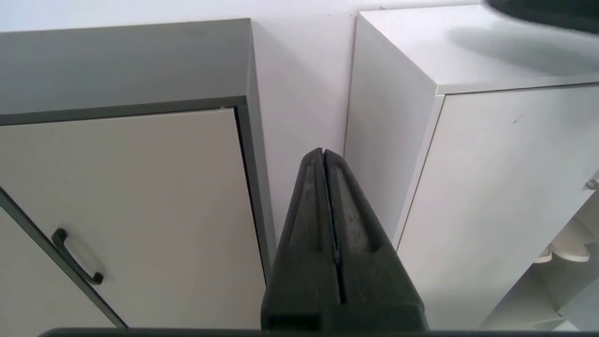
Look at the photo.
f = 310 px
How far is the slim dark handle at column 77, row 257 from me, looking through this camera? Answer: 0.383 m from the camera.
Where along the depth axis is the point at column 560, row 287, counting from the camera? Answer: That's 0.686 m.
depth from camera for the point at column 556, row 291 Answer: The point at column 556, row 291 sits about 0.695 m away.
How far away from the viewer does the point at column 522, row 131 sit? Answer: Somewhere near 0.316 m.
